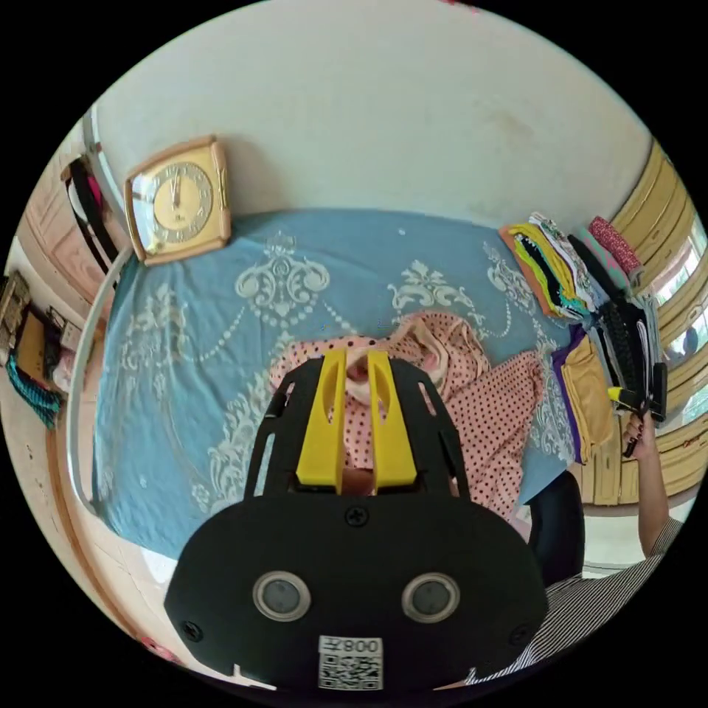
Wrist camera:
Depth of the surface at (499,344) from the viewer? Answer in cm.
54.0

Which one's nearer, the surface at (346,175) or the surface at (273,517)?
surface at (273,517)

For the surface at (500,490) and the surface at (257,536), whose distance to the camera is larger?
surface at (500,490)

For this image, determine the depth of the surface at (339,259). Answer in cm.
57.2

What's the z-distance of the surface at (268,246) from the camera? Answer in cm.
56.5

What's the 3D distance the surface at (273,517) to the surface at (346,175)? Answer in cm.
86.9

